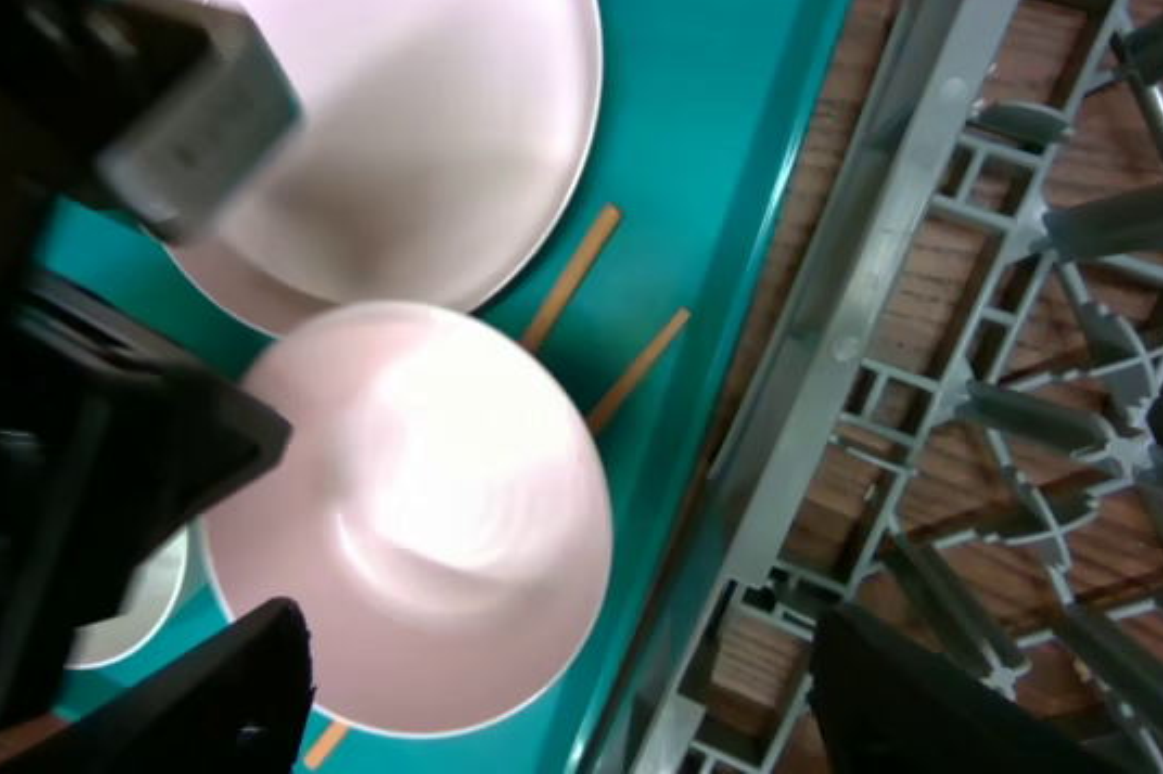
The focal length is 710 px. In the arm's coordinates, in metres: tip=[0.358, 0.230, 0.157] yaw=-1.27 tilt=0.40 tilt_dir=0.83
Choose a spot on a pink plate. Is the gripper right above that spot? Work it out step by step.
Pink plate: at (424, 523)
Spot straight below the gripper: (654, 442)
Error right in the image ≈ -0.075 m
Error up in the image ≈ -0.026 m
Image right, in the arm's axes = (cos(yaw), sin(yaw)) = (cos(-1.27), sin(-1.27)) = (0.296, -0.955)
Image up, in the arm's axes = (-sin(yaw), cos(yaw)) = (0.955, 0.296)
Move = error right × image right + error up × image up = -0.075 × (0.296, -0.955) + (-0.026) × (0.955, 0.296) = (-0.047, 0.064) m
Target = tip + move = (0.358, 0.230) + (-0.047, 0.064) = (0.311, 0.294) m
Distance to move = √((-0.047)² + 0.064²) = 0.079 m
Lined up (within 0.02 m)? 0.079 ≥ 0.02, so no
